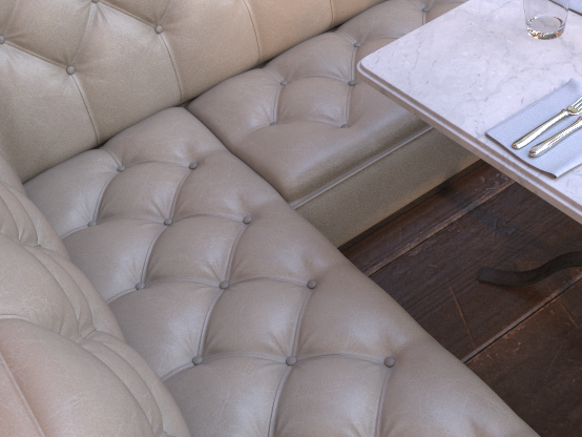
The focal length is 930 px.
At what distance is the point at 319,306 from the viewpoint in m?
1.78

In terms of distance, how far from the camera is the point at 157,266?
193 centimetres

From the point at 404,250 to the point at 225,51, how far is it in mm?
662

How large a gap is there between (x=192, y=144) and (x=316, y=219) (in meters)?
0.34

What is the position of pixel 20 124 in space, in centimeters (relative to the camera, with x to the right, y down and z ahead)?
(-62, -21, 210)

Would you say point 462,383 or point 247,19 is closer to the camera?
point 462,383

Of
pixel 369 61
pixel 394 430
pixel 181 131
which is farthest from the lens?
pixel 181 131

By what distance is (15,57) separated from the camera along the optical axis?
2.07 metres

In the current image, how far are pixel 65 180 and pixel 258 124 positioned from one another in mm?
472

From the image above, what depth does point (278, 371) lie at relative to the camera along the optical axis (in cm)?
171

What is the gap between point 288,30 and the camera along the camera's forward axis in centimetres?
240

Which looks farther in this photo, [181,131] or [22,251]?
[181,131]

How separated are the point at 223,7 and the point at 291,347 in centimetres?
93

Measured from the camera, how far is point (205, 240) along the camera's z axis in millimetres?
1936

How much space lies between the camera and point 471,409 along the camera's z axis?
158 centimetres

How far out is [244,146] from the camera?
2.18 meters

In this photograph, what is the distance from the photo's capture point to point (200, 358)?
70.1 inches

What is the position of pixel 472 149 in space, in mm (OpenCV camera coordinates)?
(295, -112, 1517)

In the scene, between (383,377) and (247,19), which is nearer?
(383,377)

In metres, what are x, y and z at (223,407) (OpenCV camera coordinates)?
(-0.12, 0.32, 1.65)

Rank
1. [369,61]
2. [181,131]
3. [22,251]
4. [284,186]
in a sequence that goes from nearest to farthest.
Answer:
[22,251], [369,61], [284,186], [181,131]

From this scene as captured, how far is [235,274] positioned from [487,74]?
0.65 metres

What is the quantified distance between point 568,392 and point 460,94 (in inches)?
27.9
